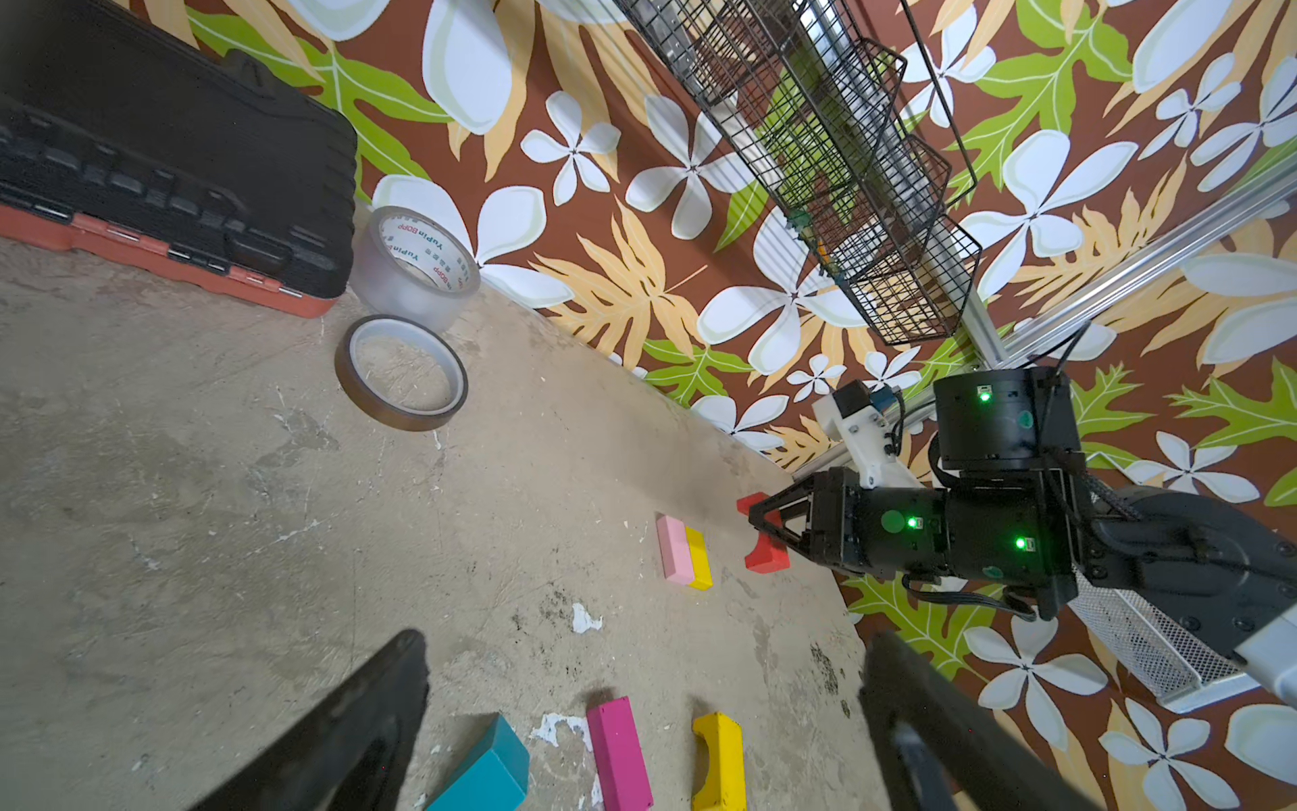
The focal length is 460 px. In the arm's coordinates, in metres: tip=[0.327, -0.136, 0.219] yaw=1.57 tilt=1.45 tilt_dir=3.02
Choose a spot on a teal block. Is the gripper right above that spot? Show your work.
Teal block: at (488, 781)
Spot straight below the gripper: below the picture
Offset right in the picture ≈ 0.071 m
Offset up in the picture ≈ 0.033 m
Picture right, in the arm's axes = (cos(yaw), sin(yaw)) = (cos(1.57), sin(1.57)) = (0.001, 1.000)
Picture up, in the arm's axes = (-sin(yaw), cos(yaw)) = (-1.000, 0.001)
Move = offset right * picture right + offset up * picture up = 0.071 * (0.001, 1.000) + 0.033 * (-1.000, 0.001) = (-0.033, 0.071) m
Target = tip + move = (0.327, -0.136) + (-0.033, 0.071) = (0.294, -0.065) m
Length of the move = sqrt((-0.033)^2 + 0.071^2) = 0.078 m
Lined up (within 0.02 m)? 0.078 >= 0.02, so no
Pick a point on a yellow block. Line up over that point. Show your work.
Yellow block: at (700, 584)
Spot straight below the gripper: below the picture
Offset right in the picture ≈ 0.267 m
Offset up in the picture ≈ 0.225 m
Picture right, in the arm's axes = (cos(yaw), sin(yaw)) = (cos(1.57), sin(1.57)) = (0.001, 1.000)
Picture up, in the arm's axes = (-sin(yaw), cos(yaw)) = (-1.000, 0.001)
Move = offset right * picture right + offset up * picture up = 0.267 * (0.001, 1.000) + 0.225 * (-1.000, 0.001) = (-0.225, 0.267) m
Target = tip + move = (0.327, -0.136) + (-0.225, 0.267) = (0.102, 0.131) m
Length of the move = sqrt((-0.225)^2 + 0.267^2) = 0.349 m
Lined up before moving (within 0.02 m)? 0.349 >= 0.02, so no
